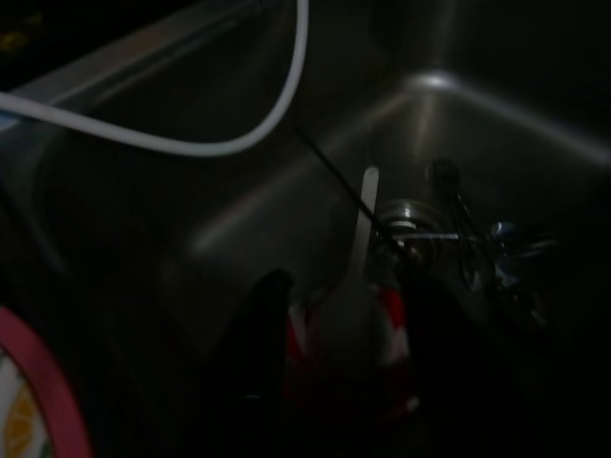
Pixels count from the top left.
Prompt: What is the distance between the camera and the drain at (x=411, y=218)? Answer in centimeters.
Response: 42.0 cm.

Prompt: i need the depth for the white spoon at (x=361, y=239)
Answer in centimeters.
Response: That's 37.7 cm.

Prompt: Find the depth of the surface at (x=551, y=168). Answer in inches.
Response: 17.4 in from the camera.

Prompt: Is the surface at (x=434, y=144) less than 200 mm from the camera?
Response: no

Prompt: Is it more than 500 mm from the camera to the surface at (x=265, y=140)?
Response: no

